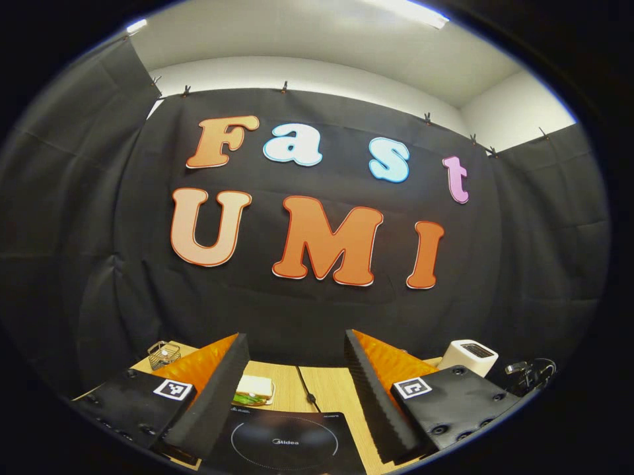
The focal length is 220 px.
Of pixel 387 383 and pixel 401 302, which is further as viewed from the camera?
pixel 401 302

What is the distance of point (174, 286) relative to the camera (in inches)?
25.15

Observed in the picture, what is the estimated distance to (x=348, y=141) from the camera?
0.776 m

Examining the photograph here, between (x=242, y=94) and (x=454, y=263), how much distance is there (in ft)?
4.285

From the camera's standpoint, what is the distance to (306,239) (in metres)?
0.702

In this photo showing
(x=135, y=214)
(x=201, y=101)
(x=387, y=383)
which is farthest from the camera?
(x=201, y=101)

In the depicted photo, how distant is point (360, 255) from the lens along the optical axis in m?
0.715

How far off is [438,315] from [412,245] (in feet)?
1.117

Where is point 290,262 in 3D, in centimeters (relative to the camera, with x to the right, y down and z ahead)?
(-8.8, 9.4, 69.2)

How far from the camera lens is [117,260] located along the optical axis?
1.757 feet

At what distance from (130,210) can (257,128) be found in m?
0.652

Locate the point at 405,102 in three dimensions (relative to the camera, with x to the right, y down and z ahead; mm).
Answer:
(645, -1033, 1067)

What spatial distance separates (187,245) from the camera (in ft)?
2.124

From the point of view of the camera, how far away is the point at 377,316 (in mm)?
701

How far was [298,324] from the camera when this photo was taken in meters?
0.685

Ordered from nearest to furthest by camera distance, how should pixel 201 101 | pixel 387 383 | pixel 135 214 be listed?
pixel 387 383
pixel 135 214
pixel 201 101

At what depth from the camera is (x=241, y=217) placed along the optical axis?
685mm

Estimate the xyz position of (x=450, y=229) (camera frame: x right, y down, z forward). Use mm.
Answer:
(550, -35, 743)

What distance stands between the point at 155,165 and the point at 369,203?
889mm

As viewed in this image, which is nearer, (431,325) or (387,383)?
(387,383)

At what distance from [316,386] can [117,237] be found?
3.096 feet

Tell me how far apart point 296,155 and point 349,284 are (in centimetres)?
56.5
